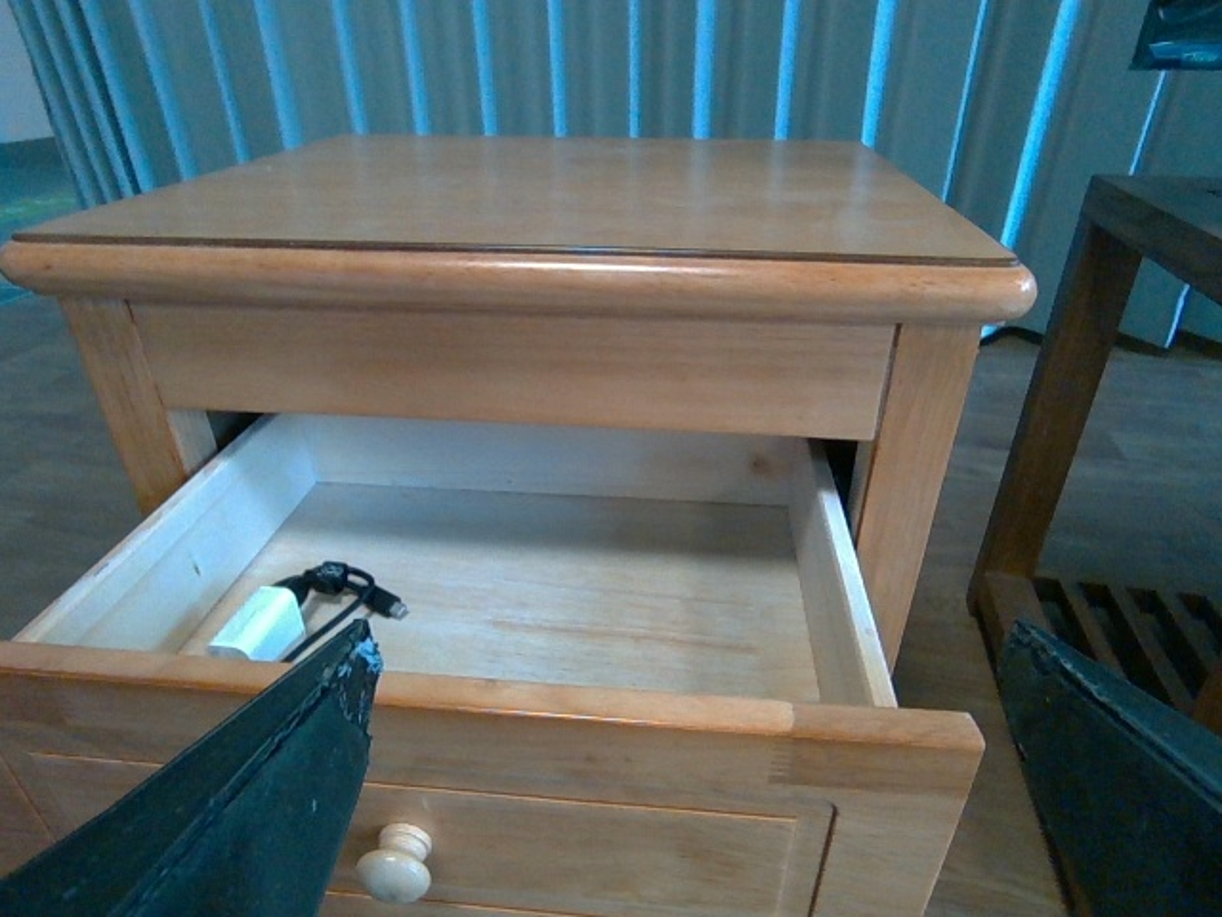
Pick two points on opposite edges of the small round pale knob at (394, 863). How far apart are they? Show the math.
Actual size ≈ 2.2 cm
Edges: (358, 863), (422, 863)
Size in pixels = 422 − 358 = 64 px
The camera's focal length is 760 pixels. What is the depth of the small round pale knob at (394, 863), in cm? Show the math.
Distance from the camera = focal length × actual size ÷ size in pixels = 760 × 2.2 ÷ 64 = 26.1 cm
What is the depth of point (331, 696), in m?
0.084
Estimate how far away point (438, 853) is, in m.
0.271
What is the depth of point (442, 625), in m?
0.420
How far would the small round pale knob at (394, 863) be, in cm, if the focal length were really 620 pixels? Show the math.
Distance from the camera = focal length × actual size ÷ size in pixels = 620 × 2.2 ÷ 64 = 21.3 cm
